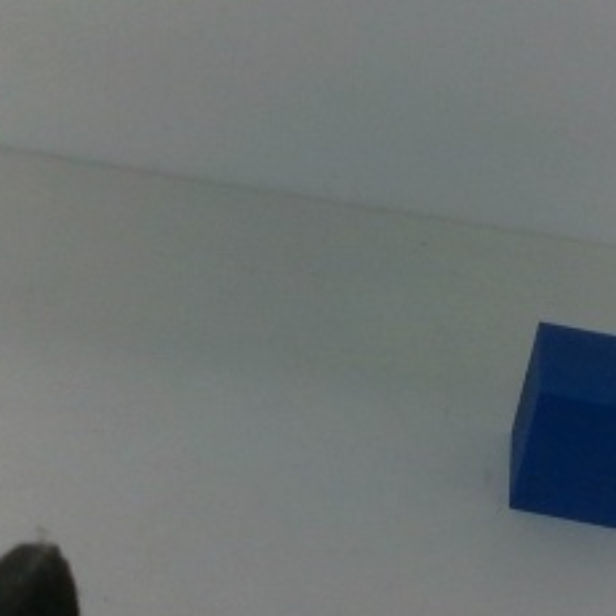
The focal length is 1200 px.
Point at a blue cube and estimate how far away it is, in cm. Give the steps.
Position in the image: (596, 430)
Opposite edges: (580, 521), (615, 338)
Apparent size = sqrt((615 - 580)**2 + (521 - 338)**2) = 186 px
True size ~ 6.6 cm
Distance = focal length * true size / apparent size = 1200 * 6.6 / 186 = 42.6 cm
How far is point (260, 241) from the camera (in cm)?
58.5
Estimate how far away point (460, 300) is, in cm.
57.1
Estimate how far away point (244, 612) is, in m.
0.367
